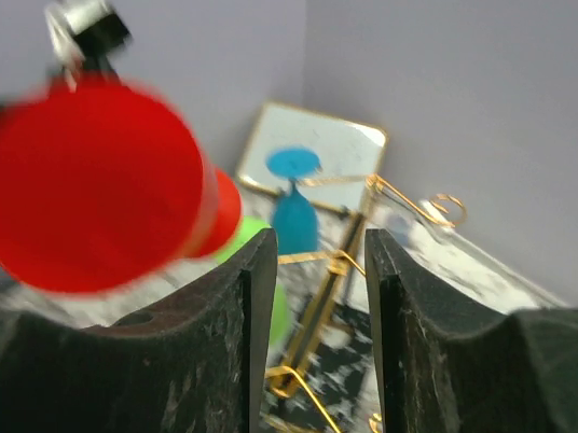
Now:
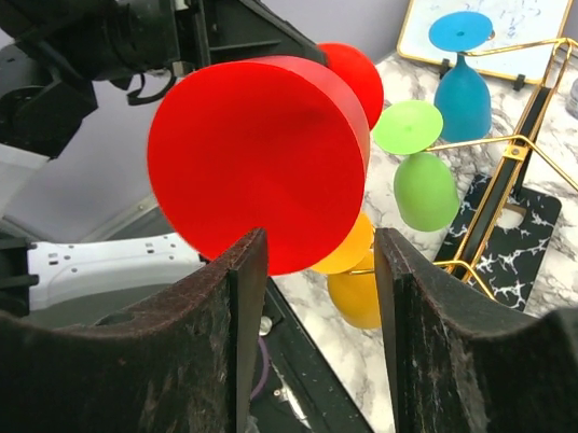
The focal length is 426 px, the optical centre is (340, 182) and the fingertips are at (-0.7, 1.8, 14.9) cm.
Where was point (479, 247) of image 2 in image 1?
[303, 356]
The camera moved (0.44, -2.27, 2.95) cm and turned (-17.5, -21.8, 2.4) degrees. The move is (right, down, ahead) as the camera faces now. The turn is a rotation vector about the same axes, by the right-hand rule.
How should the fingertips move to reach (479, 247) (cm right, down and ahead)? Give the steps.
Same point in image 1: (303, 356)
Lens distortion: small
With the camera's turn undone = (303, 356) rotated by (17.5, 21.8, -2.4) degrees = (471, 218)
Shift in y = 218 - 247 = -29 px
Pixels from centre = 218 - 182 = 36 px
Depth = (focal length * move down - pixels from centre * move ahead) / shift = (426 * (-2.27) - 36 * 2.95) / (-29) = (-967.02 - 106.2) / (-29) = -1073.22 / (-29) = 37.0 cm
Right of the camera = (x - centre x) * depth / focal length = (479 - 340) * 37.0 / 426 = 12.1 cm
Down from the camera = (y - centre y) * depth / focal length = (247 - 182) * 37.0 / 426 = 5.6 cm
Offset = (right, down, depth) - fingertips = (12.1, 5.6, 37.0) - (-0.7, 1.8, 14.9) = (12.8, 3.8, 22.1) cm
Between the fingers? no
